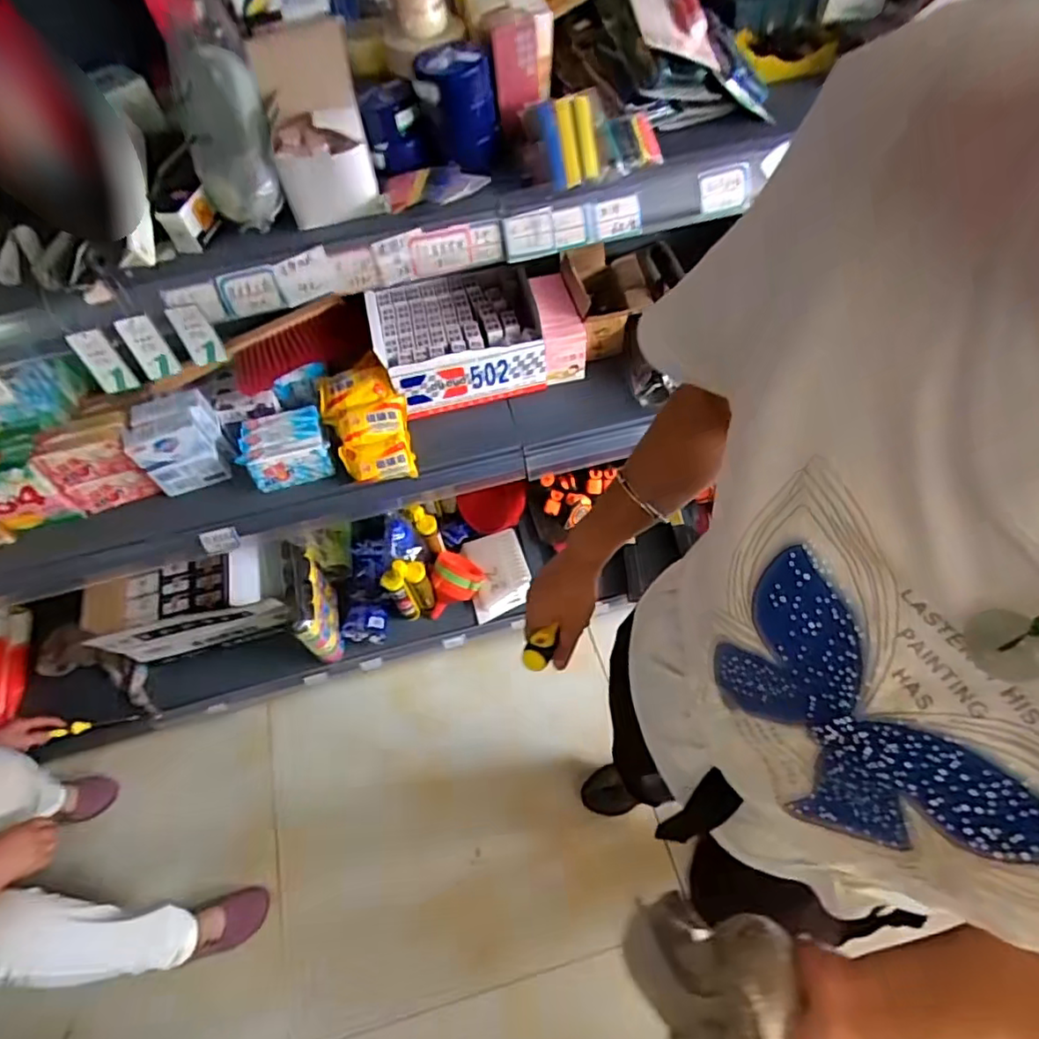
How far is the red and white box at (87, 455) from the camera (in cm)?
90.3
